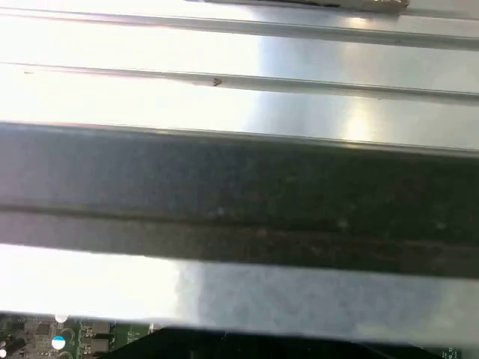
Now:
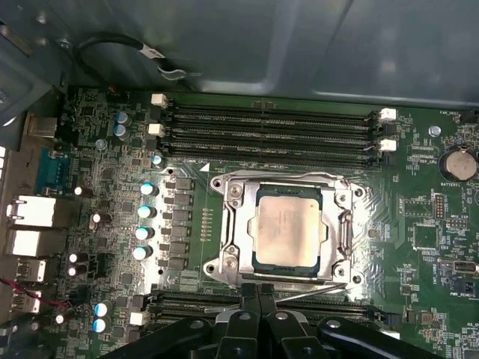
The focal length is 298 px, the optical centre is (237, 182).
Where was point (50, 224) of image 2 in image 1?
out of view
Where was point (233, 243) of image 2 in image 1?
out of view
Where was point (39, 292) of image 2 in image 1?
out of view
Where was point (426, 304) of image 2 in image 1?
out of view
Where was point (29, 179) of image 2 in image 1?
out of view
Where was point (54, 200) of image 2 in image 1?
out of view
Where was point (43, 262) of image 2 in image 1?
out of view
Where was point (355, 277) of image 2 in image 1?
out of view
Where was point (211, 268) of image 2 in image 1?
out of view
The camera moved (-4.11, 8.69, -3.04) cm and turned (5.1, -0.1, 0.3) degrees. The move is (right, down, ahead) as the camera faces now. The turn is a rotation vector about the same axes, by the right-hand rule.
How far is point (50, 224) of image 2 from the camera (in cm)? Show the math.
Same point in image 1: out of view, so can't triangulate
Estimated depth ≈ 16.7 cm
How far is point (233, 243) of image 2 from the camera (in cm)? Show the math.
Same point in image 1: out of view, so can't triangulate
Estimated depth ≈ 18.9 cm
